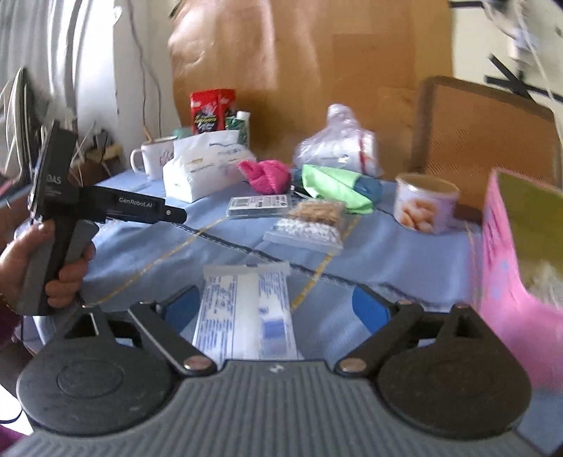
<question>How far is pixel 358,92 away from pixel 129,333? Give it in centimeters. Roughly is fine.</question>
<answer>58 cm</answer>
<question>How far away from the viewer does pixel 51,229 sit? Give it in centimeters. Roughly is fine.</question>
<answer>16 cm</answer>
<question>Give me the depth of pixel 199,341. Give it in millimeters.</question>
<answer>166 mm</answer>
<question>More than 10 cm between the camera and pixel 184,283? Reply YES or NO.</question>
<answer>YES</answer>
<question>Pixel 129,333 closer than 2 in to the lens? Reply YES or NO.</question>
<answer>NO</answer>
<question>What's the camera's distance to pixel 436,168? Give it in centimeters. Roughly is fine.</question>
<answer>44 cm</answer>
